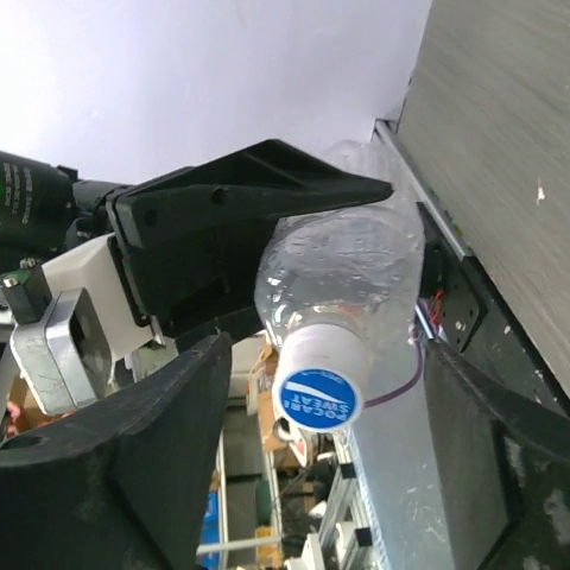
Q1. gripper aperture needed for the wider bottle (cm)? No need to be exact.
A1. Around 6 cm.

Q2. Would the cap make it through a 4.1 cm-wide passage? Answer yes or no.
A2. Yes.

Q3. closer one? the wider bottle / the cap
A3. The cap.

